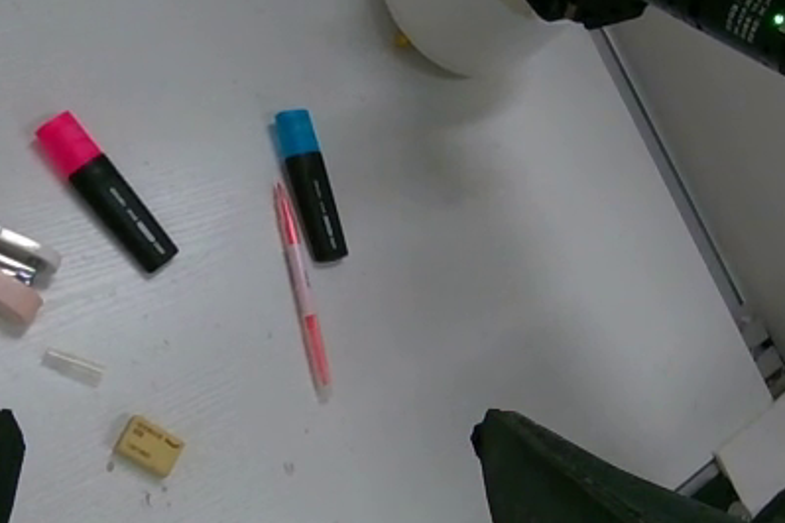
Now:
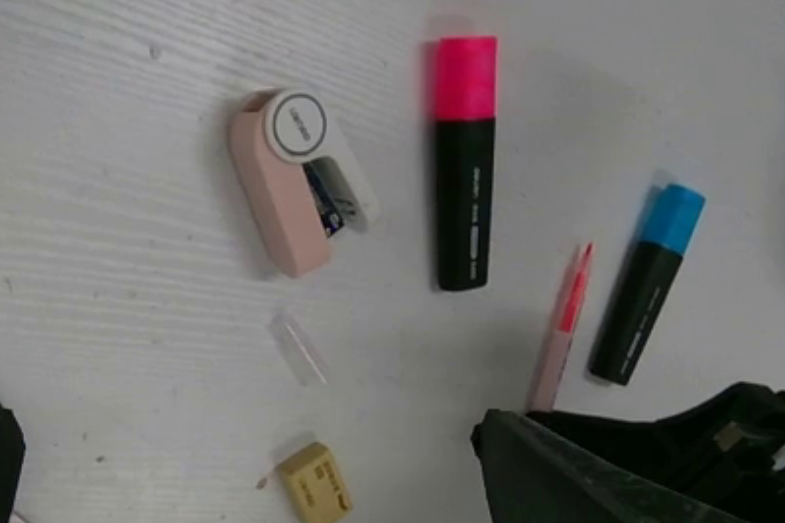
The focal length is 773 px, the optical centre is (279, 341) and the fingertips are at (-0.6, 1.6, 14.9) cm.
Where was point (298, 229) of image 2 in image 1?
[5, 293]
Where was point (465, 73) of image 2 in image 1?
[64, 141]
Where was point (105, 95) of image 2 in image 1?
out of view
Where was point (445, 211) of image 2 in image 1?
[113, 225]
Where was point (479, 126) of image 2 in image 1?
[95, 164]
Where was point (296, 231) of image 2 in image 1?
[5, 295]
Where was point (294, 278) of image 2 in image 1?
[30, 323]
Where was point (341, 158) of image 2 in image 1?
[0, 235]
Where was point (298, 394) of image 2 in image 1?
[95, 393]
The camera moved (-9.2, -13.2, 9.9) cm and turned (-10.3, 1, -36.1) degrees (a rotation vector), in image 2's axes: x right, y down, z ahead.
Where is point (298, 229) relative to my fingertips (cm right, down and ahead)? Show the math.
In image 1: (5, 293)
Lens distortion: small
With the camera's turn undone = (5, 293) rotated by (10.3, -1, 36.1) degrees = (107, -8)
Shift in y = -8 - 229 = -237 px
Pixels from centre = -8 - 341 = -349 px
Depth = (focal length × move down - pixels from centre × move ahead) / shift = (773 × (-13.2) - (-349) × 9.9) / (-237) = (-10203.6 - (-3455.1)) / (-237) = -6748.5 / (-237) = 28.5 cm
Right of the camera = (x - centre x) × depth / focal length = (298 - 279) × 28.5 / 773 = 0.7 cm
Down from the camera = (y - centre y) × depth / focal length = (229 - 341) × 28.5 / 773 = -4.1 cm
From the fingertips = (right, down, depth) - fingertips = (0.7, -4.1, 28.5) - (-0.6, 1.6, 14.9) = (1.3, -5.7, 13.6) cm
Between the fingers? no
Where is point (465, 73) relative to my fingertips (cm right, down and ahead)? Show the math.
In image 1: (64, 141)
Lens distortion: small
With the camera's turn undone = (64, 141) rotated by (10.3, -1, 36.1) degrees = (250, -112)
Shift in x = 250 - 465 = -215 px
Pixels from centre = 250 - 279 = -29 px
Depth = (focal length × move right - pixels from centre × move ahead) / shift = (773 × (-9.2) - (-29) × 9.9) / (-215) = (-7111.6 - (-287.1)) / (-215) = -6824.5 / (-215) = 31.7 cm
Right of the camera = (x - centre x) × depth / focal length = (465 - 279) × 31.7 / 773 = 7.6 cm
Down from the camera = (y - centre y) × depth / focal length = (73 - 341) × 31.7 / 773 = -11.0 cm
From the fingertips = (right, down, depth) - fingertips = (7.6, -11.0, 31.7) - (-0.6, 1.6, 14.9) = (8.2, -12.6, 16.8) cm
Between the fingers? no
